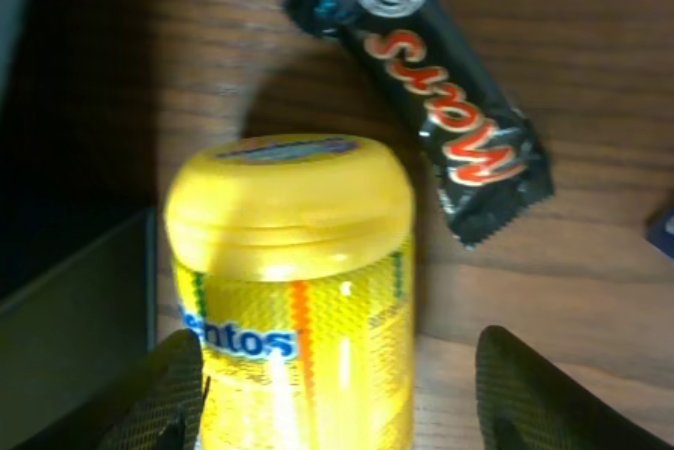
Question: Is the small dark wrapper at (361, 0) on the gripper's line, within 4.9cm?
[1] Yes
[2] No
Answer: 2

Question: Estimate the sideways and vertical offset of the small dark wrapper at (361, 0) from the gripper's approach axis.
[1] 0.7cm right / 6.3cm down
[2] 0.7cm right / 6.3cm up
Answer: 2

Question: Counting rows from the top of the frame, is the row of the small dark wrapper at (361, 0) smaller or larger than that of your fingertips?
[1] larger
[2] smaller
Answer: 2

